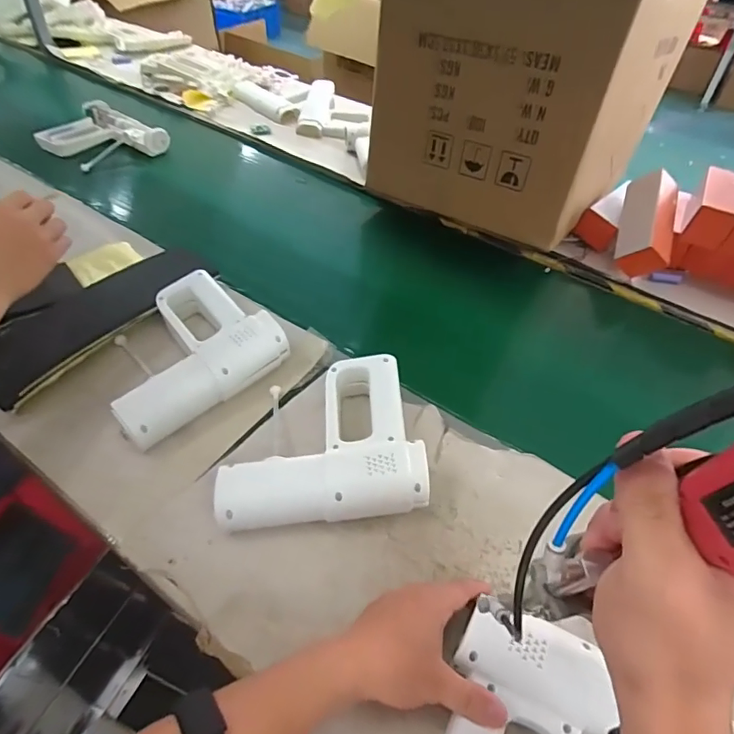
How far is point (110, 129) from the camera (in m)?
1.036
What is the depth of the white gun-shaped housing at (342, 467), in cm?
52.3
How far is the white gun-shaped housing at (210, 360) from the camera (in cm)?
60.0
